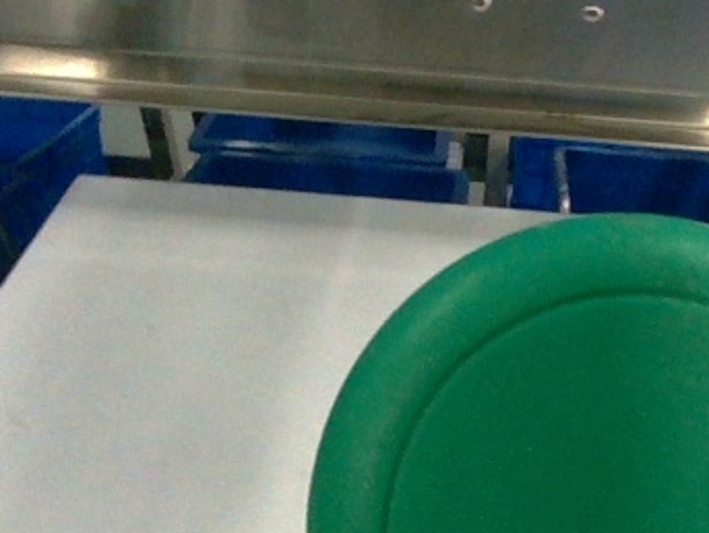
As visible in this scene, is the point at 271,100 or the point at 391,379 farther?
the point at 271,100

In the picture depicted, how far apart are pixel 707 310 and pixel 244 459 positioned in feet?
1.209

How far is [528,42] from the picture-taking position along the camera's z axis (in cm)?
43.0

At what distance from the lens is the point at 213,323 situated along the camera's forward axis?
47.5 centimetres

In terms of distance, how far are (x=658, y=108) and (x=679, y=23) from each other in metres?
0.049

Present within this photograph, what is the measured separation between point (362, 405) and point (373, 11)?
1.292ft

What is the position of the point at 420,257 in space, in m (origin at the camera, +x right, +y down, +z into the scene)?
(0.042, -0.006, 0.511)

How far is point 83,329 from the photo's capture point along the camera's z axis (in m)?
0.477

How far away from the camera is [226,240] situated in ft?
1.731

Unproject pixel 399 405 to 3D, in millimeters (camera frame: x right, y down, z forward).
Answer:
(3, 10, 61)

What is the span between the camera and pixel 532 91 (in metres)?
0.448

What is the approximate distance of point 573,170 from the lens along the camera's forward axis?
117.3 centimetres

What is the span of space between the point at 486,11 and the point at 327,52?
8.7 cm

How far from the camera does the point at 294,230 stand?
53.5 centimetres

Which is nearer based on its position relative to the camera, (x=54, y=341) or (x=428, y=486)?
(x=428, y=486)

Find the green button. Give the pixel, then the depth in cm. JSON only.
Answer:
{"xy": [627, 505], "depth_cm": 6.0}

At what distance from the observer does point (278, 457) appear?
1.333 feet

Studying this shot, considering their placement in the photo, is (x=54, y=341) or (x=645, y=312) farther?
(x=54, y=341)
